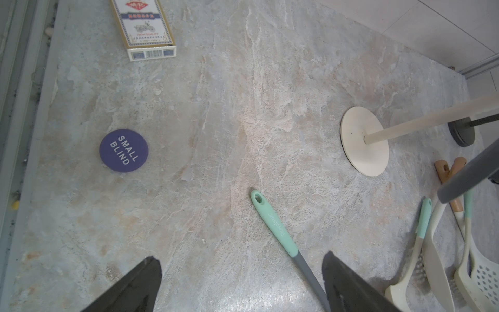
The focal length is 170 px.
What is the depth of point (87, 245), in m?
0.174
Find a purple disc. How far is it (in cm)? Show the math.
Location: (123, 150)
Opposite edges: (123, 129), (123, 172)
Size in the image = 172 - 129 = 43 px
Physical size ≈ 4.7 cm
Depth = focal length · physical size / size in the image = 170 · 4.7 / 43 = 18.6 cm
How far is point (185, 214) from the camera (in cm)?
21.2
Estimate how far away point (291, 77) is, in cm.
31.9
